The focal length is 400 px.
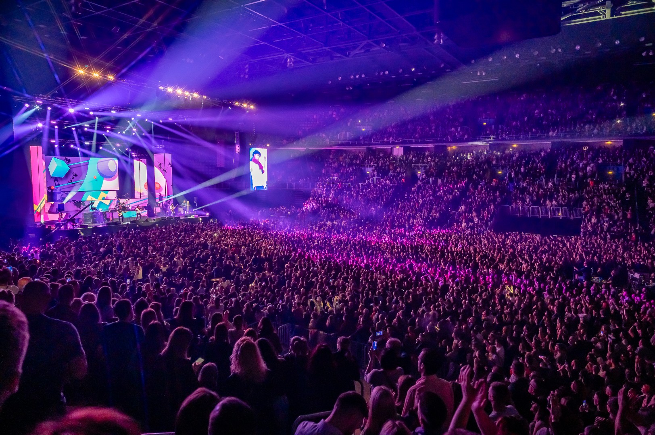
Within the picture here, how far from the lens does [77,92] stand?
1509 cm

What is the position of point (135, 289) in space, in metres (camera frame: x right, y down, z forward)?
(-3.73, 1.40, 7.79)

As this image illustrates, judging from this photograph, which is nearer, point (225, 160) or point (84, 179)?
point (84, 179)

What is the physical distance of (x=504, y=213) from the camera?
22.2 m

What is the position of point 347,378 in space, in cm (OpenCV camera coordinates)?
(17, 133, 331)

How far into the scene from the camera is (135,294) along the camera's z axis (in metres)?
7.19

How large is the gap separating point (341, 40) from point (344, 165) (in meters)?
17.6

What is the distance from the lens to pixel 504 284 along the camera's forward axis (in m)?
9.28

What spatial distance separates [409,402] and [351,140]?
99.6ft

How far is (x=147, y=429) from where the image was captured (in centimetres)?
307

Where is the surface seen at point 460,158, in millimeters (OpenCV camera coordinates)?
(9171, -4093, 27625)

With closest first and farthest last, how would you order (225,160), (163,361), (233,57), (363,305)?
(163,361)
(363,305)
(233,57)
(225,160)

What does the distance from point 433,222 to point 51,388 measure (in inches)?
873

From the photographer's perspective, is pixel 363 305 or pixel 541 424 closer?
pixel 541 424

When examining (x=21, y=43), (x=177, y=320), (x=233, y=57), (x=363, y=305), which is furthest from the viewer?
(x=233, y=57)

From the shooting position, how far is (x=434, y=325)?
6.42 meters

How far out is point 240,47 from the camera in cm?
1594

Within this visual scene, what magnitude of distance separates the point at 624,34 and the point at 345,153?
69.1 feet

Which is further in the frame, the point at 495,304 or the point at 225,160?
the point at 225,160

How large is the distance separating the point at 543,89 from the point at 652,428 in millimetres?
27609

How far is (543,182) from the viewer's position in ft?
74.0

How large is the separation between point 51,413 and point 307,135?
109 feet

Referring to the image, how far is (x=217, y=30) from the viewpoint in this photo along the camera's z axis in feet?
45.3
